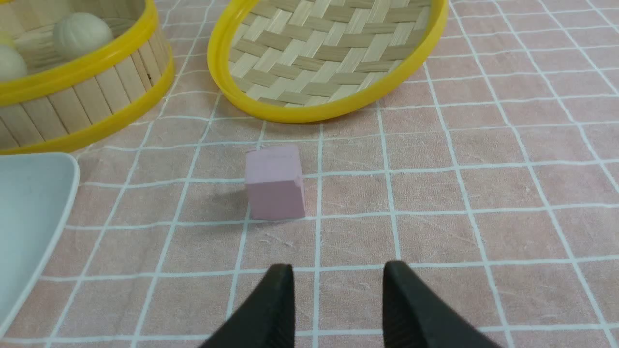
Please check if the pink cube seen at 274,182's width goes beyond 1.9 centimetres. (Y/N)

Y

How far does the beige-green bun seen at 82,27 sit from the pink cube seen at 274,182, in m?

Approx. 0.262 metres

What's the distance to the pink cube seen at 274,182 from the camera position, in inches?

Approx. 10.5 inches

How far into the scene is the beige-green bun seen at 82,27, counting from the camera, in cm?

Approx. 39.2 centimetres

